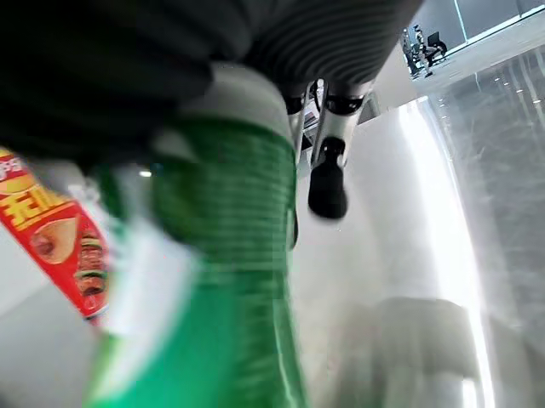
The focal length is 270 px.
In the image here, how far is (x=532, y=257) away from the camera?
7.75 inches

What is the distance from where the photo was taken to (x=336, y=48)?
7.0cm

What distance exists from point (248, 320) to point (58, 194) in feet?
0.18

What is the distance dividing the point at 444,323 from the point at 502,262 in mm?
69

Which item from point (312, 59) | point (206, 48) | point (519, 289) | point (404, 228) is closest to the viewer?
point (206, 48)

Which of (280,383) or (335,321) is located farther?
(335,321)

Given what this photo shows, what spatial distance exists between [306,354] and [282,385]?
6.38 inches

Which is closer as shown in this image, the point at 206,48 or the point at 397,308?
the point at 206,48

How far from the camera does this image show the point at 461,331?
0.18 meters

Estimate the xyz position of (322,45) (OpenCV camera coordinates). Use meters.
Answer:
(0.016, -0.044, 0.069)

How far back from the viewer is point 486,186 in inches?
10.40

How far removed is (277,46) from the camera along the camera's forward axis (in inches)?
2.69

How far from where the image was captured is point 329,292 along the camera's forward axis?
0.25 meters

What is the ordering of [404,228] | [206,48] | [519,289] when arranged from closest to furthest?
[206,48], [519,289], [404,228]

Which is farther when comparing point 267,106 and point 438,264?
point 438,264

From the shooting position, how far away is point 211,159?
0.06 meters

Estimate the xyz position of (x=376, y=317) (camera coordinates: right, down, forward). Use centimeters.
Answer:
(9.3, 8.0, 21.5)

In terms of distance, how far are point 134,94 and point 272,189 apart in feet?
0.11

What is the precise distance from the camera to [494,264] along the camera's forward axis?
20.6 cm

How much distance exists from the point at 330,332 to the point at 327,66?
19.5cm

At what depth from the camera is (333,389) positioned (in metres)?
0.19

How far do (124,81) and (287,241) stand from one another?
0.161 feet

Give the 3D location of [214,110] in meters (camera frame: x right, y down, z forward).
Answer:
(-0.009, -0.022, 0.056)
